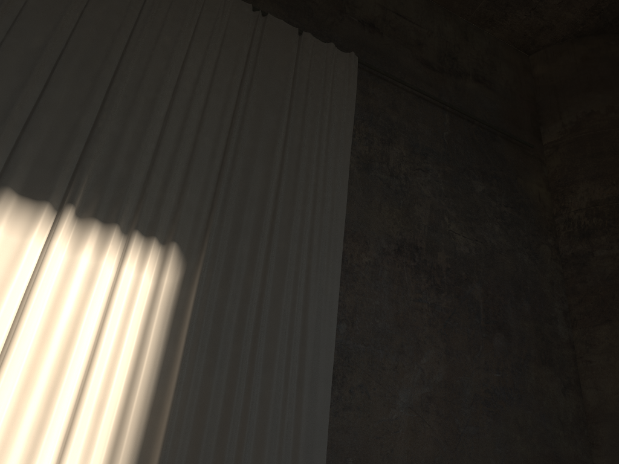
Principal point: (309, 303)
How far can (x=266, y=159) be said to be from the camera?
21.2 ft

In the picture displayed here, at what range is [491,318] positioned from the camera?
727 cm

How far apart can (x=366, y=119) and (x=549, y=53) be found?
5.35 metres

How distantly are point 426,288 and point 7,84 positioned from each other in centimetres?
528

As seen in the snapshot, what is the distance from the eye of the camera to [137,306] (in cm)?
502

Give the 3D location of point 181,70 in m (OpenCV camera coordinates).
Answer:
(-1.57, -2.87, 6.53)

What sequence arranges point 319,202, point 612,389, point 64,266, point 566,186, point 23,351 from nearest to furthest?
point 23,351
point 64,266
point 319,202
point 612,389
point 566,186

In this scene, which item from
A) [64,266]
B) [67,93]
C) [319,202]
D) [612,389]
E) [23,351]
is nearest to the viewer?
[23,351]

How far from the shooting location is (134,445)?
4.53m

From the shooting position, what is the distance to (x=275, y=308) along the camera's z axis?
569cm

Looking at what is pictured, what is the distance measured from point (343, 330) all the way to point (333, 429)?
1175 mm

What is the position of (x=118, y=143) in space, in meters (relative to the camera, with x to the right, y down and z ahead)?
(-2.04, -1.71, 5.66)

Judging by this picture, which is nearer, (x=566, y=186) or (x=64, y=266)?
(x=64, y=266)

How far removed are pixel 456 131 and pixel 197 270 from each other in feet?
17.9

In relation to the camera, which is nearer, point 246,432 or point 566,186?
point 246,432

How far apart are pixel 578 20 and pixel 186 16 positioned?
7725 millimetres

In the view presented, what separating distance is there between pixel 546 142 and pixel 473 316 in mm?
4574

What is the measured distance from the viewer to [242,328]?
5390 mm

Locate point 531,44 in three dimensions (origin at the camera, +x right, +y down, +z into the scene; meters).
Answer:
(4.48, -5.24, 10.72)

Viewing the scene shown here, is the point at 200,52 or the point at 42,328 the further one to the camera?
the point at 200,52

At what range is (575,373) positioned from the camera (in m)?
7.55

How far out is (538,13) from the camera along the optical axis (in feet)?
33.3

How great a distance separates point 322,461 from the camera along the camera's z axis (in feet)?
17.1
